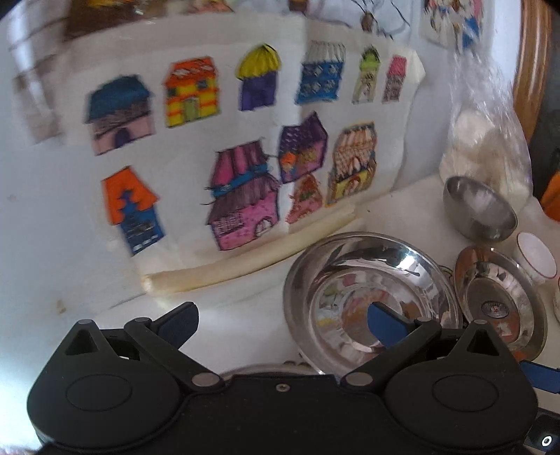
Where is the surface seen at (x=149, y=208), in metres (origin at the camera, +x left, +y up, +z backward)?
(0.106, 0.026, -0.189)

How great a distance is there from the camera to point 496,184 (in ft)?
1.051

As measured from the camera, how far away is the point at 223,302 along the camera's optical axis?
0.220 metres

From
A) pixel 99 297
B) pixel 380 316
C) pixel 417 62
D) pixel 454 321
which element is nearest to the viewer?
pixel 380 316

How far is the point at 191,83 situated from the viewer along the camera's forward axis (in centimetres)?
14.8

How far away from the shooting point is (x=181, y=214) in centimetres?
21.1

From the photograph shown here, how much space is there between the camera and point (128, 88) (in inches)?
4.93

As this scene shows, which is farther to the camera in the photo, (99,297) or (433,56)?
(433,56)

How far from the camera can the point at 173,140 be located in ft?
0.551

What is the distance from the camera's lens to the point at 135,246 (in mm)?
201

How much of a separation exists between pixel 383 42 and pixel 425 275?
0.236m

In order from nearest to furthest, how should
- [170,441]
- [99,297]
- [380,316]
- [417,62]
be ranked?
[170,441] < [380,316] < [99,297] < [417,62]

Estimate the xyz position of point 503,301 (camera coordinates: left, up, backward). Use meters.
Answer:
(-0.263, -0.072, -0.224)

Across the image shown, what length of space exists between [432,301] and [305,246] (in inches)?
5.20

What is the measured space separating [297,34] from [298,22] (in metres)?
0.012

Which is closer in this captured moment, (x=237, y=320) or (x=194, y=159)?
(x=194, y=159)

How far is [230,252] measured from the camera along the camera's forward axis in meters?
0.269

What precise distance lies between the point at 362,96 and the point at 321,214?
5.71 inches

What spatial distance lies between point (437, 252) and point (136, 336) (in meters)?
0.316

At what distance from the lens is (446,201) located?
0.296 m

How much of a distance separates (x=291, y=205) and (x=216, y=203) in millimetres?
85

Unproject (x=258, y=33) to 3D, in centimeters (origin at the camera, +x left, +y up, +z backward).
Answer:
(1.8, 15.0, -14.6)
